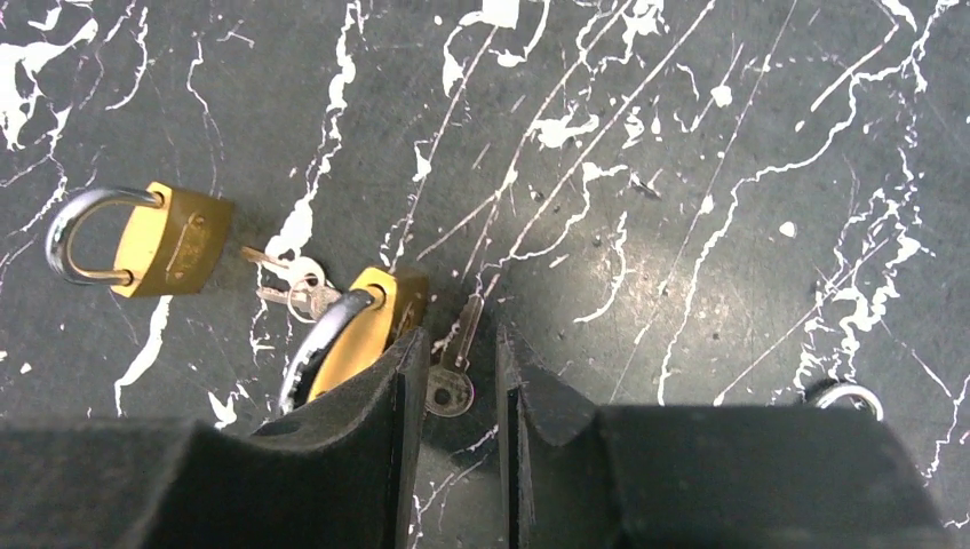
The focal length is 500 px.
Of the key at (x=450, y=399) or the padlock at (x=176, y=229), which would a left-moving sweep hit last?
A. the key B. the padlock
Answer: B
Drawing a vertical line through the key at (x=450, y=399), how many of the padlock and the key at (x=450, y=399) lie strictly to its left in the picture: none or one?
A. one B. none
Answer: A
